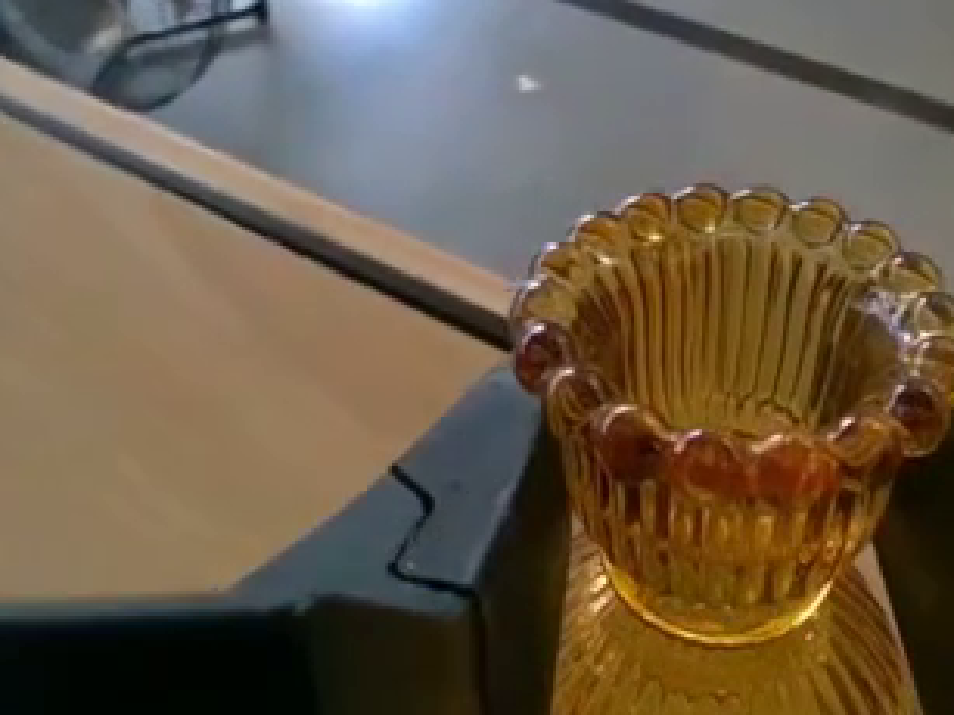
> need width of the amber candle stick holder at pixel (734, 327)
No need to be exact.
4 cm
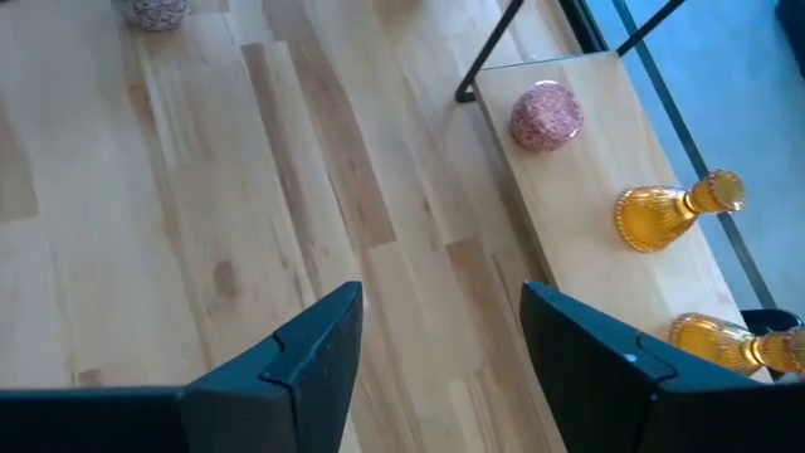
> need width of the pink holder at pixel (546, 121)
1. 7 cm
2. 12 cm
1
